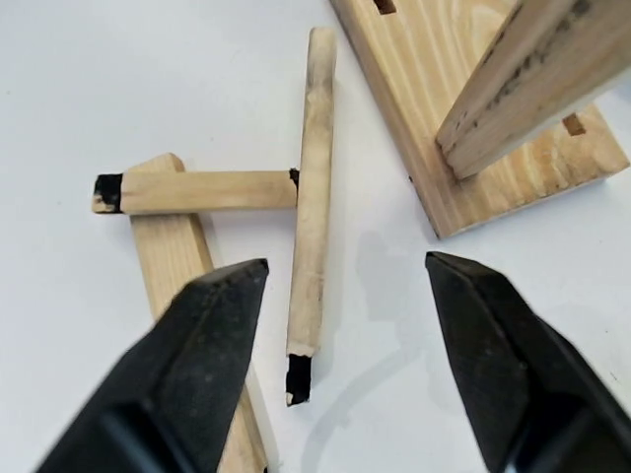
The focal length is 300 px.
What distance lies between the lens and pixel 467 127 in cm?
16.0

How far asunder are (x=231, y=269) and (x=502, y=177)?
18.1 centimetres

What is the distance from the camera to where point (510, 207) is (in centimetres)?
18.8

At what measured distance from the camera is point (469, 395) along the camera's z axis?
2.79 inches

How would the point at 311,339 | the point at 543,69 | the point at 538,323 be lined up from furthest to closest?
the point at 311,339 → the point at 543,69 → the point at 538,323

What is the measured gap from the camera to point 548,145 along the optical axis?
19.8 cm

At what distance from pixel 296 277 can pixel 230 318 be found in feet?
0.303

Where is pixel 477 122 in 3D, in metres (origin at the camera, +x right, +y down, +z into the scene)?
(0.073, -0.066, 0.152)

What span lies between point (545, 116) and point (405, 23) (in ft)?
0.483

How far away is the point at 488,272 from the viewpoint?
0.074m

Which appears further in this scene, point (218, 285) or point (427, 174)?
point (427, 174)

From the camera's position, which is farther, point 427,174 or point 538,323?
point 427,174

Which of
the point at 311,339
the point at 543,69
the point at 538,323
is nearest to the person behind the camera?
the point at 538,323

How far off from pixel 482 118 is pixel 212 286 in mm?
148

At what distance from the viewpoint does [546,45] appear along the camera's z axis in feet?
0.324

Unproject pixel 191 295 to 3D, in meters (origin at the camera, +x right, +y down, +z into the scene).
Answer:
(-0.032, 0.010, 0.068)

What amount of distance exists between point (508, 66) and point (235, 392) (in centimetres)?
15.0

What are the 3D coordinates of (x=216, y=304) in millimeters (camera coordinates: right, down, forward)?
(-26, 12, 66)

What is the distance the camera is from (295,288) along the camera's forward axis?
0.163 meters

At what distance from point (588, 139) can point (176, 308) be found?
263 millimetres

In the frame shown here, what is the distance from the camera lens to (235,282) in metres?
0.075

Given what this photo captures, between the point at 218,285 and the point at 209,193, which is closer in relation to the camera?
the point at 218,285

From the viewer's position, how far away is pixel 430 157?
0.192 meters
